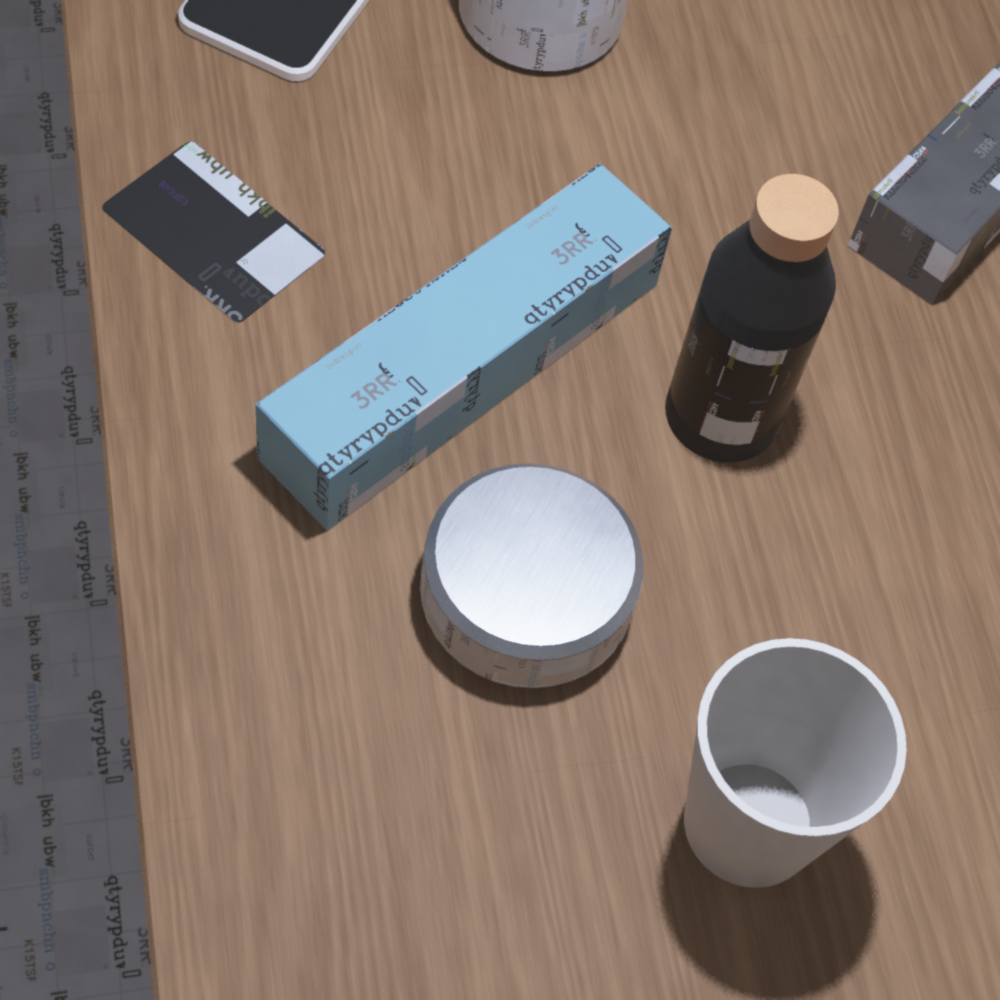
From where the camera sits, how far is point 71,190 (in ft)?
5.919

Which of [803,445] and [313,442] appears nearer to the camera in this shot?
[313,442]

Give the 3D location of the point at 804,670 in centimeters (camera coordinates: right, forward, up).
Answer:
(10.8, 69.8, -6.0)

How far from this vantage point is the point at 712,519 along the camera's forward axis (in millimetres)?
811

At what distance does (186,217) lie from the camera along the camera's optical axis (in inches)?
33.81

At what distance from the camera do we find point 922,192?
0.855 metres

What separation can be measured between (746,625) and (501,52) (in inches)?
11.79

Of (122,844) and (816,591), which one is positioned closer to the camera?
(816,591)

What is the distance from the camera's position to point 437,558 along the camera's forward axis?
75.0cm

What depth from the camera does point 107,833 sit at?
151.3 cm

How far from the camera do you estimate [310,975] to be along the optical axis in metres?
0.704

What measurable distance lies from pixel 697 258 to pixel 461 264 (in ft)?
0.406

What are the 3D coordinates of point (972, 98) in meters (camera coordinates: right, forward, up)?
(0.212, 0.885, 0.180)

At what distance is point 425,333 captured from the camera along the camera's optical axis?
2.591 ft

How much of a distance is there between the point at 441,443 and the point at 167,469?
112mm

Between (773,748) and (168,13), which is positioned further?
(168,13)

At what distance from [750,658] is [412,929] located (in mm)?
159
